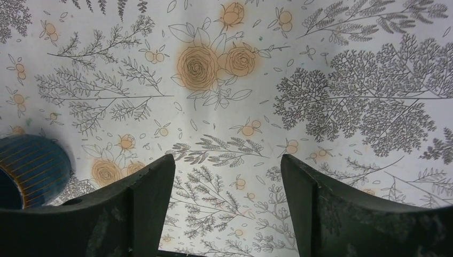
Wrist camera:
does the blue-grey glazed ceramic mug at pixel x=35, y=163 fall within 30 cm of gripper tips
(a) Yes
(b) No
a
